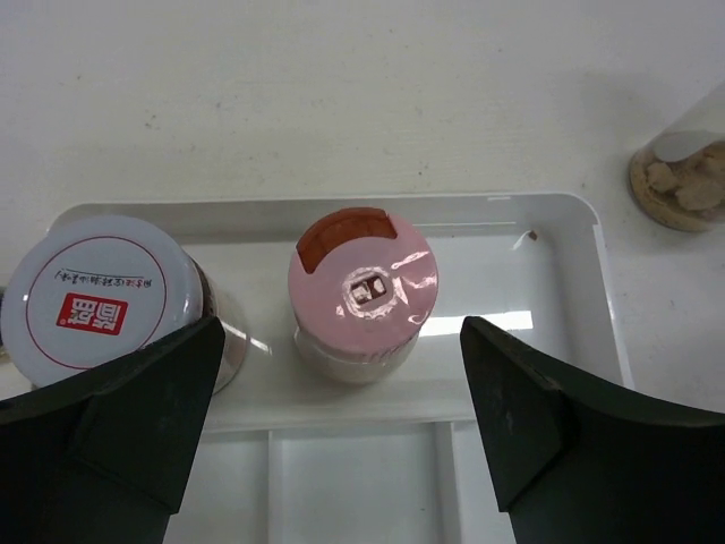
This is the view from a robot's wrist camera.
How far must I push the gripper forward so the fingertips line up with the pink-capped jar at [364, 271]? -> I'd say 0.2 in.
